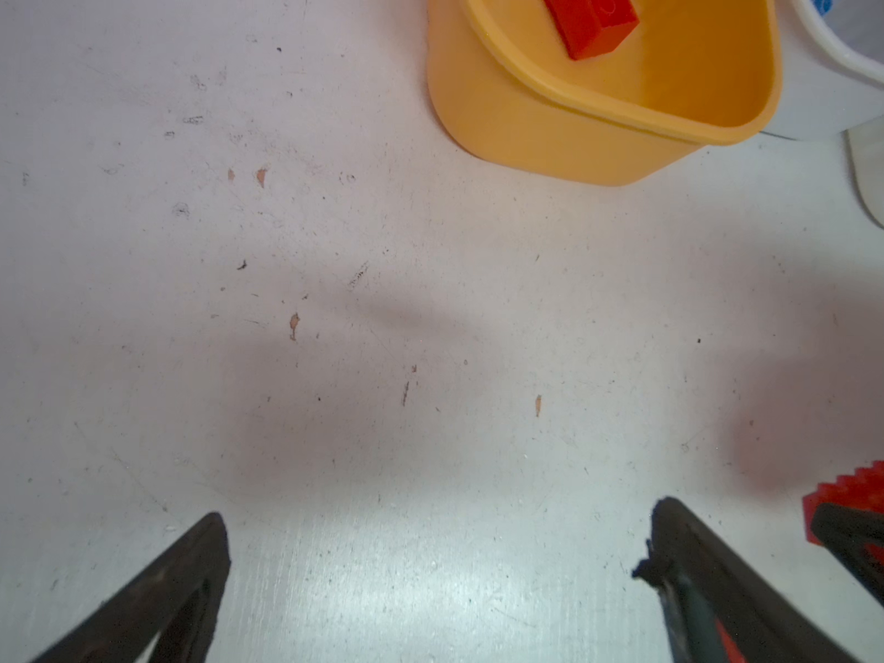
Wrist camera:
Which side edge of the image is the red lego at pixel [594, 24] close to, right or left? Return JSON. -> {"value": "right"}
With sorted(objs, key=lambda o: o.x), would the yellow-orange container at pixel [594, 120] appear before or after a detection at the image's centre column? Return JSON. -> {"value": "after"}
Should the operator aim the camera further right or left to push the yellow-orange container at pixel [594, 120] out of the frame sooner? Return JSON. -> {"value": "left"}
